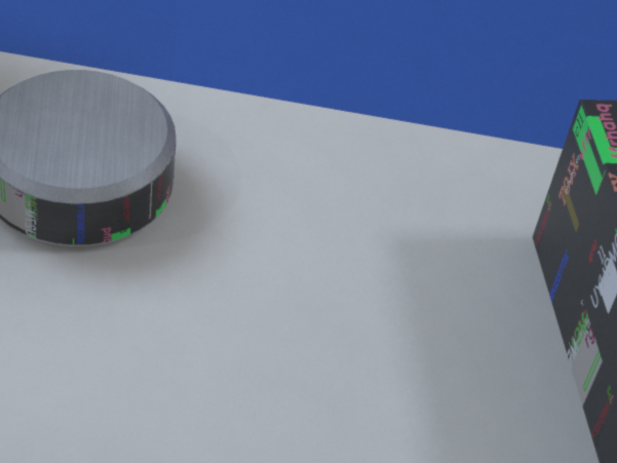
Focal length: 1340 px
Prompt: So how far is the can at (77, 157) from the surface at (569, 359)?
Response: 22.5 centimetres

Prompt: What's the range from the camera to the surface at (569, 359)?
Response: 56.5 centimetres

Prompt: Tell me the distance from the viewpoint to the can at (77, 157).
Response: 56.7 centimetres

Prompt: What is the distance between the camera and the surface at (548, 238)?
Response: 59.2 centimetres

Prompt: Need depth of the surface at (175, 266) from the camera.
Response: 57.8 centimetres

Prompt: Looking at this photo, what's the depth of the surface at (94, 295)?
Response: 56.1 centimetres

